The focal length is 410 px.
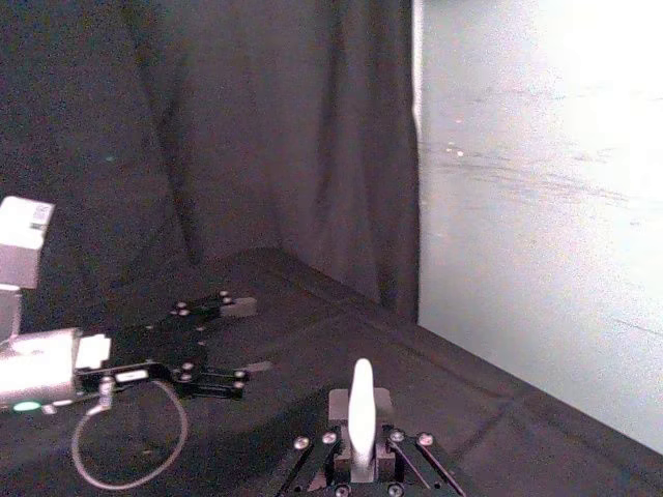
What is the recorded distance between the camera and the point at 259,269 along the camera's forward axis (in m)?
0.77

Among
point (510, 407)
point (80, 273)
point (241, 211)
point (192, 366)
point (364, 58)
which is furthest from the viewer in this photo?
point (241, 211)

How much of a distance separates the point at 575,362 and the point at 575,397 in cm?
7.0

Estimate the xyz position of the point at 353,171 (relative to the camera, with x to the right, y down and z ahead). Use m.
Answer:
(0.048, -0.163, 0.856)

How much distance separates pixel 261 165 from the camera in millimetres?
815

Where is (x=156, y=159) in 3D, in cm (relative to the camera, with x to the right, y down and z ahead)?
(-30.8, -15.8, 72.0)

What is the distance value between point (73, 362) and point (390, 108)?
0.69 meters

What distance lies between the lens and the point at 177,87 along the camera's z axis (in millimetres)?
705

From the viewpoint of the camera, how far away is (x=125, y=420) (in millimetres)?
432

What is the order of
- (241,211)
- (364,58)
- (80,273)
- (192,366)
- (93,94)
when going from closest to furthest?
(192,366) < (93,94) < (80,273) < (364,58) < (241,211)

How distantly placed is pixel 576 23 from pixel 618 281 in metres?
0.38

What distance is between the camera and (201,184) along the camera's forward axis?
30.80 inches

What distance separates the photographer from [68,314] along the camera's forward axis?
673 millimetres

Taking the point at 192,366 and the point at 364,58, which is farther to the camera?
the point at 364,58

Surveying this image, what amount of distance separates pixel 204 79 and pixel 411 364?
1.940ft

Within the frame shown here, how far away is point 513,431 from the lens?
1.259 ft

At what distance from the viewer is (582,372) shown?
70.1 cm

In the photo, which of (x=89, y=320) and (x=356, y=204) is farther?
(x=356, y=204)

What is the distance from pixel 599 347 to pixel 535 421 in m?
0.37

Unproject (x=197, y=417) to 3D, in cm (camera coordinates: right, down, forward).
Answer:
(-14.3, 18.1, 43.4)

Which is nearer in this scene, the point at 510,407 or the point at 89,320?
the point at 510,407

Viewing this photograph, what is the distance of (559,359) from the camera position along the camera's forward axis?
729 mm

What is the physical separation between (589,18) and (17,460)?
865 millimetres
